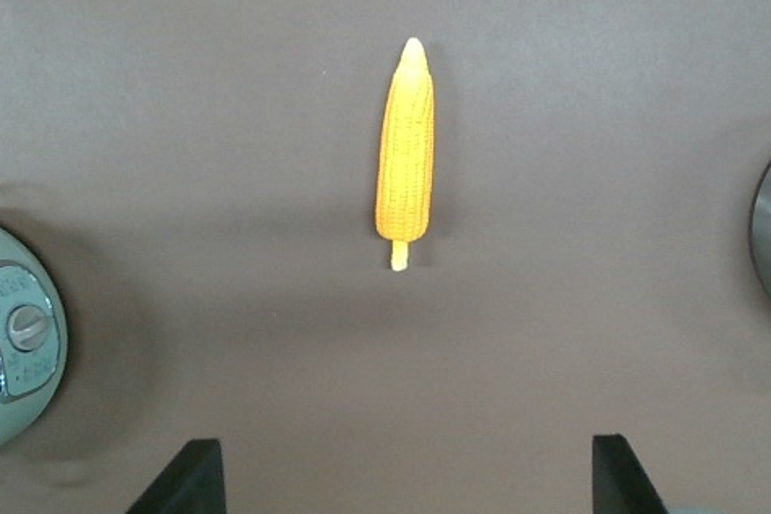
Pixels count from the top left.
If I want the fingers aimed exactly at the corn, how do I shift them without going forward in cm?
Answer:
left by 2.5 centimetres; up by 7.4 centimetres
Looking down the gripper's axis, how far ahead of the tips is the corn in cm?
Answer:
39.6 centimetres
